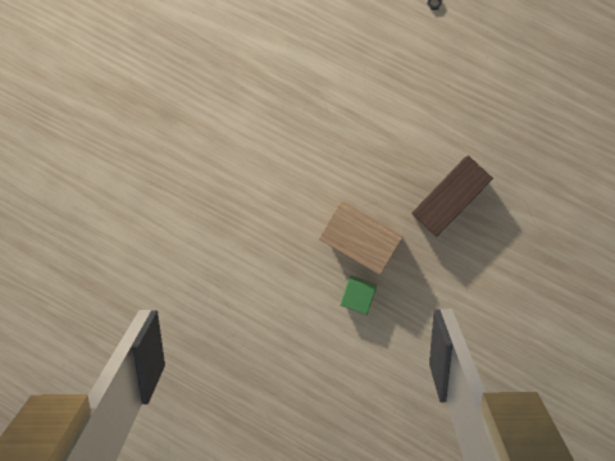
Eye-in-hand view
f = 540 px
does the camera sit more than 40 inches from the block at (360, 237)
No

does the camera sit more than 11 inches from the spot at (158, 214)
Yes

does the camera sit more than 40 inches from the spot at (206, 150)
No

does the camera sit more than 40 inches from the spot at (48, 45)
No

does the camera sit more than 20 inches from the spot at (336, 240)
No

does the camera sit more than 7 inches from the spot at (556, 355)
Yes

